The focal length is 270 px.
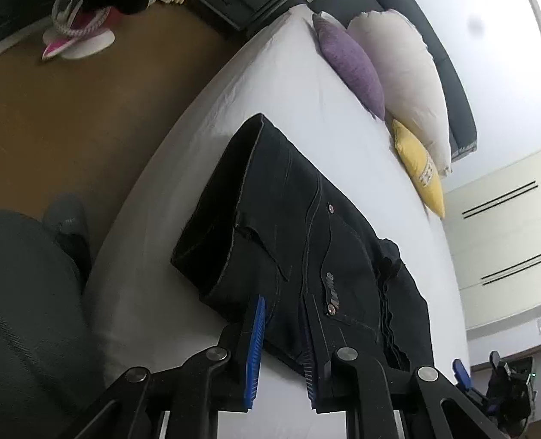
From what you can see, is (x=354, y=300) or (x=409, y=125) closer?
(x=354, y=300)

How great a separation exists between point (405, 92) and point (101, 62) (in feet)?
5.481

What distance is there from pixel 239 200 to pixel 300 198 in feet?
0.294

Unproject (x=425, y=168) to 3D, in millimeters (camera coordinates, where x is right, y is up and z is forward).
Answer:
(782, 275, 1189)

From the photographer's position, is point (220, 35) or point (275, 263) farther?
point (220, 35)

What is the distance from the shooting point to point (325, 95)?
2.180 feet

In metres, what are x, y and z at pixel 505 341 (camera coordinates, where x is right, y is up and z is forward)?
(2.509, -1.246, 1.794)

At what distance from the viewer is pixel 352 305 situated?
269 mm

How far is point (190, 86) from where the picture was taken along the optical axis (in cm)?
130.6

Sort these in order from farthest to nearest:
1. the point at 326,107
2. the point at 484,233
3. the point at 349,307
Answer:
the point at 484,233 > the point at 326,107 > the point at 349,307

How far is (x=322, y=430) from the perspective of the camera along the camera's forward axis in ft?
0.646

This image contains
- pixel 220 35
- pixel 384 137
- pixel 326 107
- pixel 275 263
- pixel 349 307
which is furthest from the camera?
pixel 220 35

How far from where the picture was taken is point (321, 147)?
1.532 ft

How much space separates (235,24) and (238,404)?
230.9 centimetres

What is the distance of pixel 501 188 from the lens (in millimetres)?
2584

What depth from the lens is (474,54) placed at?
1729 mm

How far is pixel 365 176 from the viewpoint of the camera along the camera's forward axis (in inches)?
23.74

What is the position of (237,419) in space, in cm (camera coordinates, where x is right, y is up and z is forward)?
(-2.6, -13.9, 15.0)

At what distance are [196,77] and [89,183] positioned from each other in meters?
0.960

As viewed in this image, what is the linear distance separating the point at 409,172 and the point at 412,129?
0.473 metres

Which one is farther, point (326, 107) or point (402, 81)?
point (402, 81)

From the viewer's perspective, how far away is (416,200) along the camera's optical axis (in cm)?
115.8

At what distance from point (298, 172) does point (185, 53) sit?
160.1 cm
